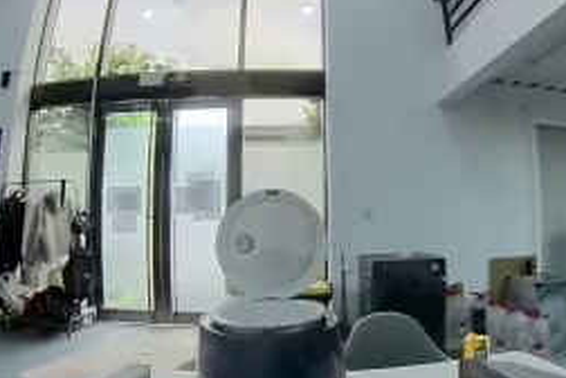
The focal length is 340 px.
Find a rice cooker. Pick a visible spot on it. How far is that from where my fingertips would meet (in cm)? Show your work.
Where the fingertips would meet: pixel (337, 361), depth ≈ 11.0 cm
Rice cooker: pixel (268, 349), depth ≈ 55.1 cm
Forward = object depth - fingertip depth = 55.1 - 11.0 = 44.1 cm
Right of the fingertips ≈ -8.6 cm
Down from the fingertips ≈ 19.5 cm
Straight-line distance = sqrt(forward^2 + right^2 + down^2) = sqrt(44.1^2 + (-8.6)^2 + 19.5^2) = 49.0 cm
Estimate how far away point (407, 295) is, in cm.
255.8
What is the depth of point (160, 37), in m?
3.78
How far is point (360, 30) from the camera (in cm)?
367.0
